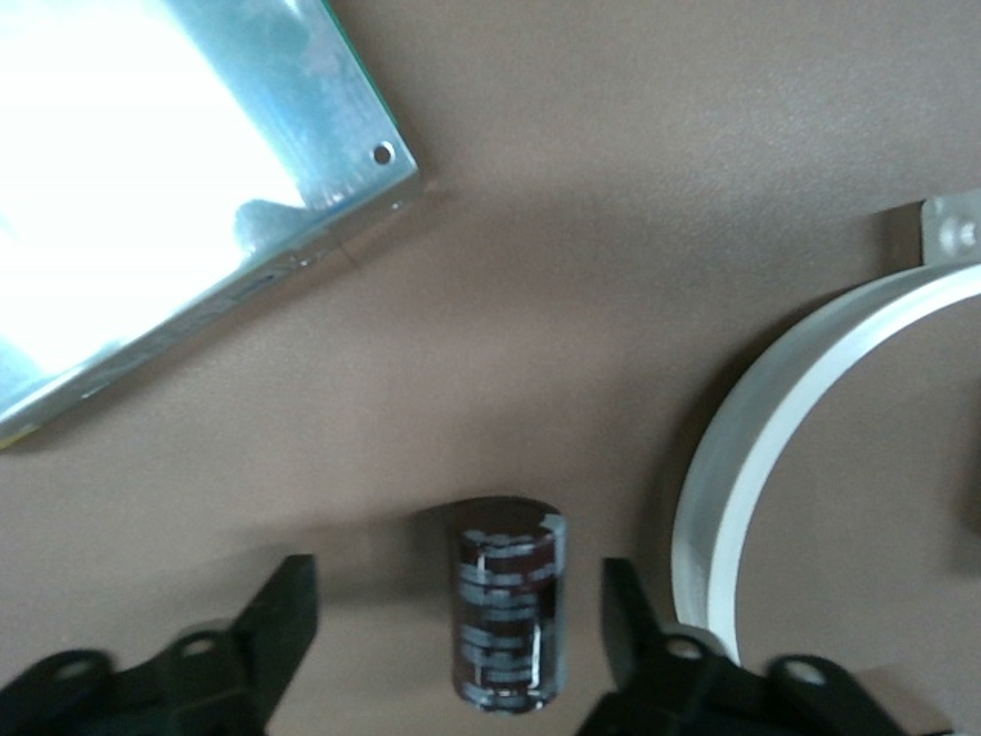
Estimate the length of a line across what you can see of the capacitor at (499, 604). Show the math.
True size ≈ 2.7 cm
Edge pixels: (452, 604), (563, 604)
Size in the image = 563 - 452 = 111 px
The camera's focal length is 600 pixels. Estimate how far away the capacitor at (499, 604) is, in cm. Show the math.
Distance = focal length * true size / size in the image = 600 * 2.7 / 111 = 14.6 cm
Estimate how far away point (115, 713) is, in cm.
10.1
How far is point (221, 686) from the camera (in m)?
0.093
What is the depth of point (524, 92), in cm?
14.8
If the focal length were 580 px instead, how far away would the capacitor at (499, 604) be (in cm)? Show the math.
Distance = focal length * true size / size in the image = 580 * 2.7 / 111 = 14.1 cm
